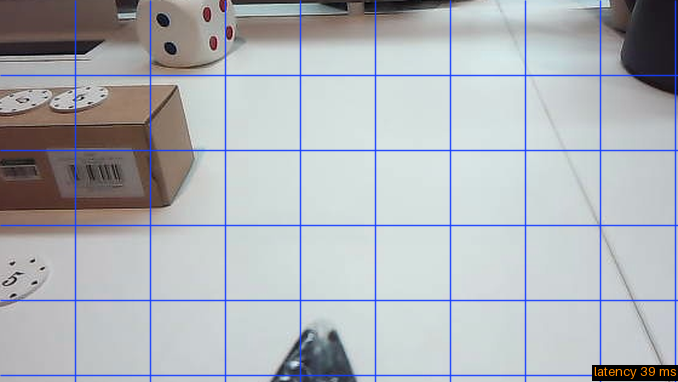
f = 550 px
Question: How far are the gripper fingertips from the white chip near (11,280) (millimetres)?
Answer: 317

